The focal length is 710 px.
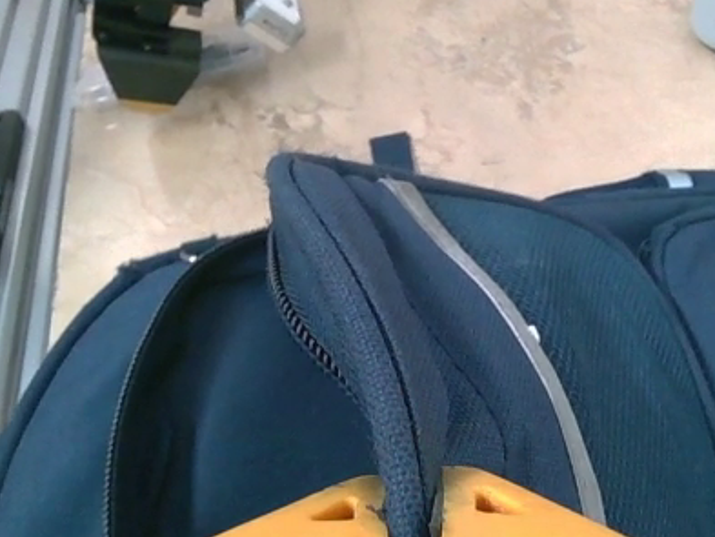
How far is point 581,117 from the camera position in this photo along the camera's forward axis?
1.428ft

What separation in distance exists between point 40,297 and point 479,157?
0.872 feet

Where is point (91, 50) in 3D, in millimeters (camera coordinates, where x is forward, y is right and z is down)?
(575, -208, -173)

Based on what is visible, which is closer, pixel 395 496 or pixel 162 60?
pixel 395 496

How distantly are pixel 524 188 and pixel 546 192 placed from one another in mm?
13

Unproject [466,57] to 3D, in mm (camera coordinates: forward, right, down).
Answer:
(494, 78, -149)

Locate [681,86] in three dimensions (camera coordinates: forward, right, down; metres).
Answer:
(0.437, 0.208, -0.117)

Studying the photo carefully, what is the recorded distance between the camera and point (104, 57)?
43.8cm

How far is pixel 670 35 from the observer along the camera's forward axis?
47.2 centimetres

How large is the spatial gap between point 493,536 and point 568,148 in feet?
1.242

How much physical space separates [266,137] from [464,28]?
0.172 metres

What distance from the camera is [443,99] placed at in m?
0.469

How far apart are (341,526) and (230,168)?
1.323 ft

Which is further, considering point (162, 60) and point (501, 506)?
point (162, 60)

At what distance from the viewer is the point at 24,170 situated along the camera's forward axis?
49.1 cm

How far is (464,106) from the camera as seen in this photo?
0.461 metres

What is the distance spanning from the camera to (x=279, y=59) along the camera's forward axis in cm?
52.9

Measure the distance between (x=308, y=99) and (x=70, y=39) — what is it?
23.7 cm

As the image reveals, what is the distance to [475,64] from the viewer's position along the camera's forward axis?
1.602 feet

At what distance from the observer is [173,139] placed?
489 millimetres

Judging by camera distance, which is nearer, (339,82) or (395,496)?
(395,496)
